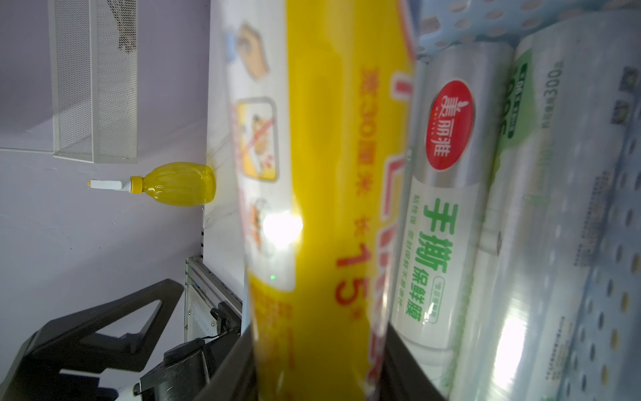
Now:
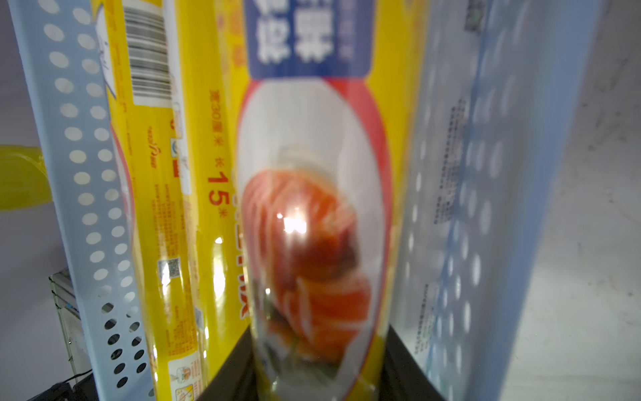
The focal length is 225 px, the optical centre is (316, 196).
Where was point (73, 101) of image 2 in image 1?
hidden
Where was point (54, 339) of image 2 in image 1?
[181, 306]
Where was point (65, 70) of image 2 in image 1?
hidden
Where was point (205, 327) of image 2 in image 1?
hidden
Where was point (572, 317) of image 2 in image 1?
out of view
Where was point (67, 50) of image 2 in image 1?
hidden
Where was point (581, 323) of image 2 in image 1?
out of view
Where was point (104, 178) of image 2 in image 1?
hidden
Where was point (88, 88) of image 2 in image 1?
hidden
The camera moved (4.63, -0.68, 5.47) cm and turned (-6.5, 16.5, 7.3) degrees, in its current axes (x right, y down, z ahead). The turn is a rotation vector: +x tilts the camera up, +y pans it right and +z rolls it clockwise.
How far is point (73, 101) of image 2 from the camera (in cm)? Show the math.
Match in image 1: hidden, so can't triangulate
Depth ≈ 16.6 cm
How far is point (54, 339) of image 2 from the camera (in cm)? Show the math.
Match in image 1: (181, 306)
Lens distortion: small, but non-square pixels can throw off triangulation
Depth ≈ 48.2 cm
